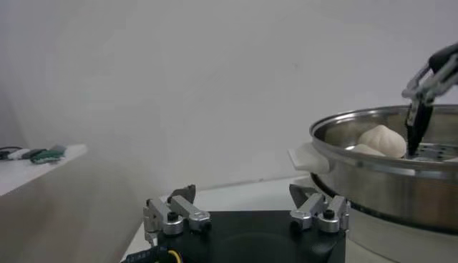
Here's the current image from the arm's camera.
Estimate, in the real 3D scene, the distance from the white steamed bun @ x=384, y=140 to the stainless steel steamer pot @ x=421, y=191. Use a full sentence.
The actual distance between the white steamed bun @ x=384, y=140 and the stainless steel steamer pot @ x=421, y=191 is close to 19.6 cm.
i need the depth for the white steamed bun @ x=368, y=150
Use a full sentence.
The estimated depth of the white steamed bun @ x=368, y=150 from the camera is 33.7 cm.
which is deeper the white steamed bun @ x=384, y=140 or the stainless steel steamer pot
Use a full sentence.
Of the two, the white steamed bun @ x=384, y=140 and the stainless steel steamer pot, the farther is the white steamed bun.
